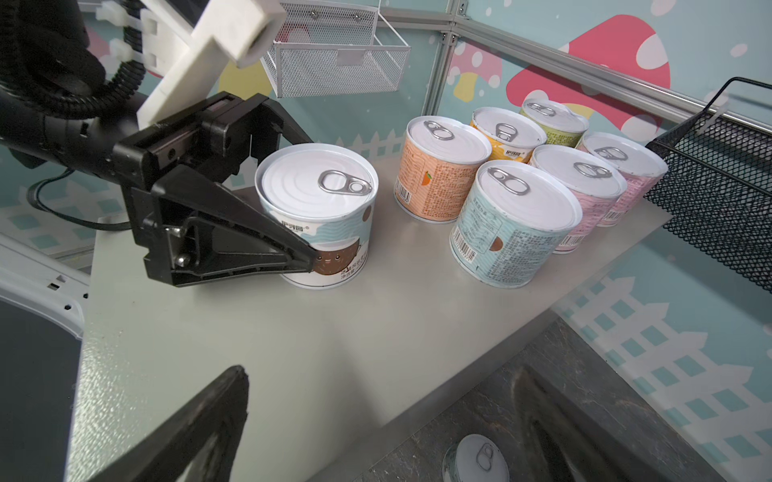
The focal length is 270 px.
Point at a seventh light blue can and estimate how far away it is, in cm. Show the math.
Location: (318, 188)
Opposite edges: (303, 144), (348, 281)
Size in the image = √((348 − 303)² + (281 − 144)²) = 144 px
Physical size ≈ 9.6 cm
Depth = focal length × physical size / size in the image = 270 × 9.6 / 144 = 18.0 cm
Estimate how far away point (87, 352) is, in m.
0.143
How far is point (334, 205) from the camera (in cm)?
15.8
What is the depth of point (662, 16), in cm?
41.5
